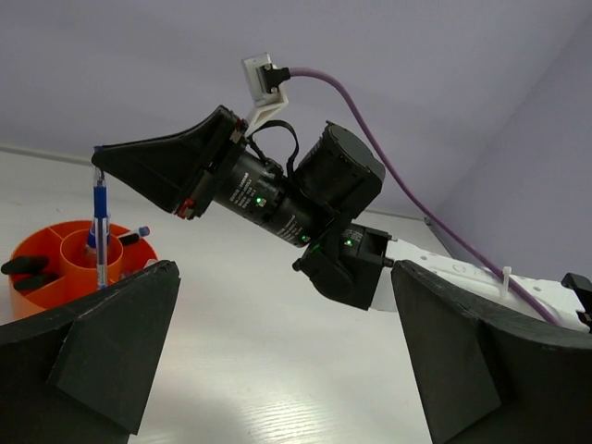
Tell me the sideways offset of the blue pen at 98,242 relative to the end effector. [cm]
Best guess: 17.4 cm to the left.
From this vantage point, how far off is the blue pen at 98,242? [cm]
Looks like 32.4 cm.
